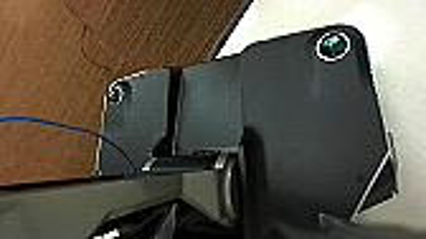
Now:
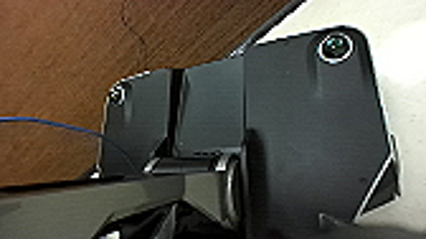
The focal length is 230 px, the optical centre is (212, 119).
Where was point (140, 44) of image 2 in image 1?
hidden
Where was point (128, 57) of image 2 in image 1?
hidden
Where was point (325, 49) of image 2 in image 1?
moved
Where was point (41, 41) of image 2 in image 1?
[19, 113]
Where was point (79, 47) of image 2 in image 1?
[58, 106]
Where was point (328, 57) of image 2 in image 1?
moved
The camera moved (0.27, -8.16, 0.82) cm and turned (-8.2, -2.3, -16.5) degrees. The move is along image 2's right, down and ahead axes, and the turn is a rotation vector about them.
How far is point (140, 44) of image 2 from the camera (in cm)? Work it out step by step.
Match in image 1: hidden, so can't triangulate
Depth by eye ≈ 99.7 cm
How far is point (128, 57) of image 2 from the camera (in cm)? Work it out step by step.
Match in image 1: hidden, so can't triangulate
Depth by eye ≈ 102.0 cm
